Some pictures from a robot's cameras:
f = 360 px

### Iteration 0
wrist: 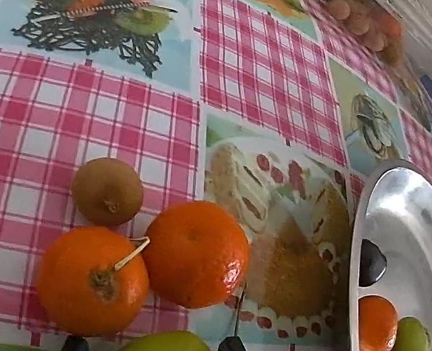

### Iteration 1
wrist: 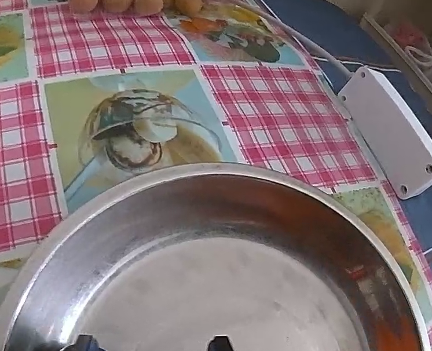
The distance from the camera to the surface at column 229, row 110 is twenty-six centimetres.
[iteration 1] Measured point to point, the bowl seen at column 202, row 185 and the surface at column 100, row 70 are thirteen centimetres apart.
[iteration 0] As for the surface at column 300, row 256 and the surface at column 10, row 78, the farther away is the surface at column 300, row 256.
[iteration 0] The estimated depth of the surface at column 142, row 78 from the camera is eighteen centimetres.
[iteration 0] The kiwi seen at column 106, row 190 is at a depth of twelve centimetres.
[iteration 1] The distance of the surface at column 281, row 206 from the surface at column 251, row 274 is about four centimetres.
